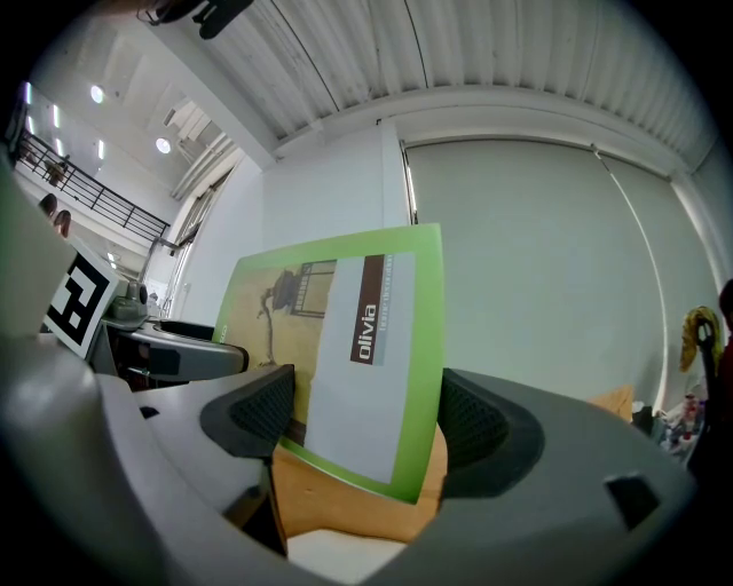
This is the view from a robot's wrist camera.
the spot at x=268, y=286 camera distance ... 11 cm
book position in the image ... x=343, y=355
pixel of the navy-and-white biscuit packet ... No navy-and-white biscuit packet visible
